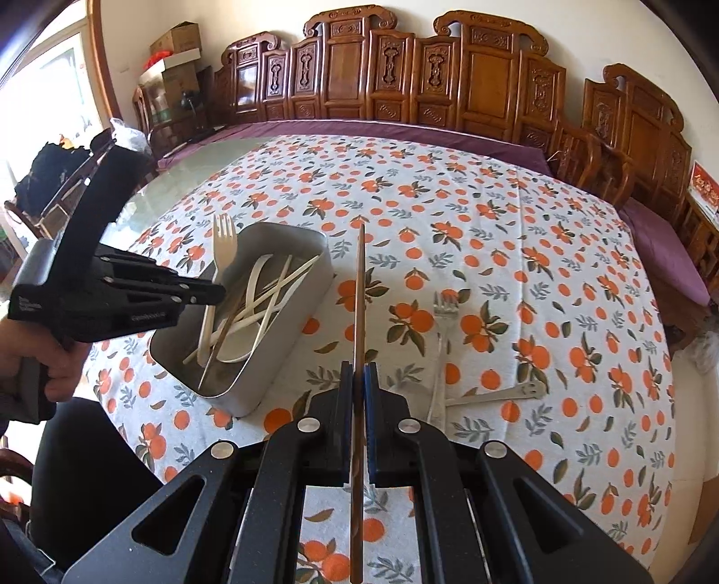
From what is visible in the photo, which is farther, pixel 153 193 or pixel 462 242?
pixel 153 193

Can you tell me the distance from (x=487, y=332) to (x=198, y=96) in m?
2.067

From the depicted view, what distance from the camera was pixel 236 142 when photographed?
0.776 meters

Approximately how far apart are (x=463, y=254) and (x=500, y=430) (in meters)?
0.224

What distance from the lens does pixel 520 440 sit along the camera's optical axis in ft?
0.631

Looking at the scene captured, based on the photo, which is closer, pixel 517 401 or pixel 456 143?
pixel 517 401

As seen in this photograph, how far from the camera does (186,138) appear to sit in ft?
4.396

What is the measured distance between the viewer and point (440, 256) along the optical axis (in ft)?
1.111

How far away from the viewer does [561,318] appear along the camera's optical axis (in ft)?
0.877

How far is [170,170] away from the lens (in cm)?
71.3

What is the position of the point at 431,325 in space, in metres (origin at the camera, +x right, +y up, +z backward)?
(0.075, -0.023, -0.277)

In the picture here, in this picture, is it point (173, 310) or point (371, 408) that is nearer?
point (371, 408)

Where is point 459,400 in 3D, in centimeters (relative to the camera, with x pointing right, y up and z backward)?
(9.0, -8.6, -22.3)

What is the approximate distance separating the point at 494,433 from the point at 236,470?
219mm

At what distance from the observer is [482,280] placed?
12.20 inches

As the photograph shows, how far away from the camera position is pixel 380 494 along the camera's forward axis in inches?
7.09

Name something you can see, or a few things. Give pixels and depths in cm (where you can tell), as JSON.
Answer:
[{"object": "brown chopstick", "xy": [358, 288]}, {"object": "orange-fruit patterned cloth", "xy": [494, 225], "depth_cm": 37.8}, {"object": "metal spoon", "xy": [499, 395], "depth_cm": 22.1}, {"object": "tray", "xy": [310, 292], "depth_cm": 27.4}, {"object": "metal fork", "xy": [443, 333], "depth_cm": 27.0}]

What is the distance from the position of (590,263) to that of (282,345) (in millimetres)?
454
